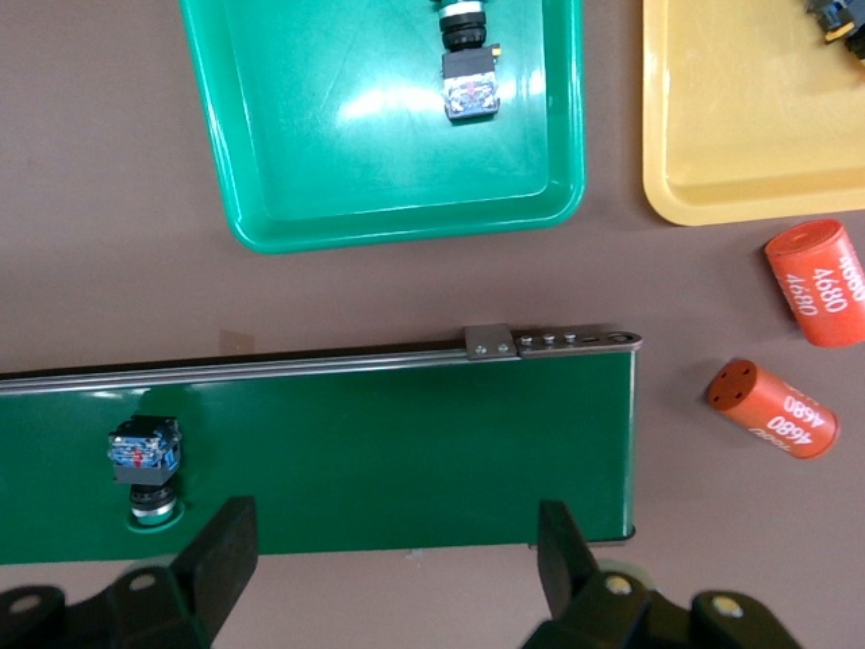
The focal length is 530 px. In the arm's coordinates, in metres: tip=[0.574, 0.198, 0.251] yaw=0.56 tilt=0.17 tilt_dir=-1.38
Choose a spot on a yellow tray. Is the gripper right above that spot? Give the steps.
Yellow tray: pixel (730, 162)
Where the gripper would land: (439, 312)
Gap right in the picture ≈ 0.205 m
Gap up in the picture ≈ 0.110 m
Picture right, in the arm's axes = (cos(yaw), sin(yaw)) = (cos(0.56), sin(0.56)) = (0.847, 0.531)
Picture up, in the arm's axes = (-sin(yaw), cos(yaw)) = (-0.531, 0.847)
Move = gap right * picture right + gap up * picture up = 0.205 * (0.847, 0.531) + 0.110 * (-0.531, 0.847) = (0.115, 0.202) m
New position = tip + move = (0.574, 0.198) + (0.115, 0.202) = (0.689, 0.400) m
Distance to move = sqrt(0.115^2 + 0.202^2) = 0.232 m
Lined up (within 0.02 m)? 0.232 >= 0.02, so no
